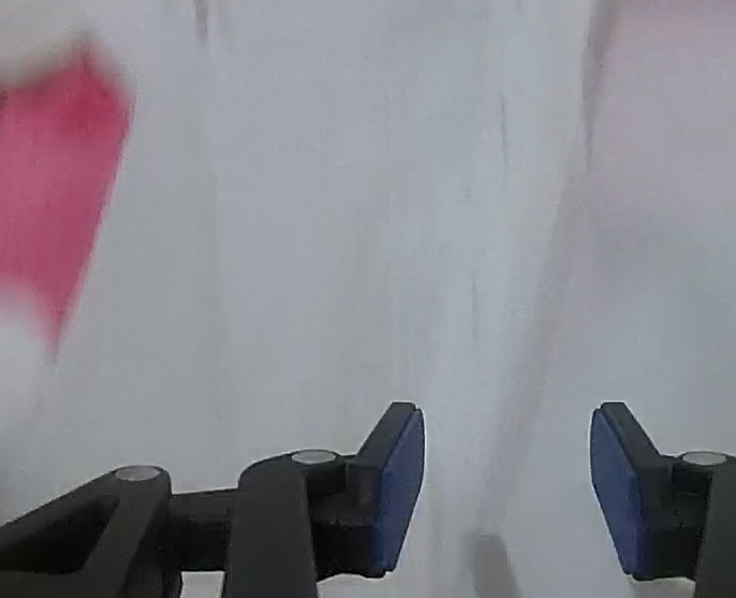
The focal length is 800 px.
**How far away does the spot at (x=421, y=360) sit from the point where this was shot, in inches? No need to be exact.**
roughly 10 inches

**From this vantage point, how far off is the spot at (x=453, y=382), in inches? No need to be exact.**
roughly 9 inches

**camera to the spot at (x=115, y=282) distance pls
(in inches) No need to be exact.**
roughly 13 inches

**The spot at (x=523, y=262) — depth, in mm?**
roughly 244 millimeters

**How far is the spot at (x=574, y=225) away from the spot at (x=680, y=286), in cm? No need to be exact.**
roughly 4 centimeters

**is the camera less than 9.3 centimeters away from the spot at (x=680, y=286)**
no

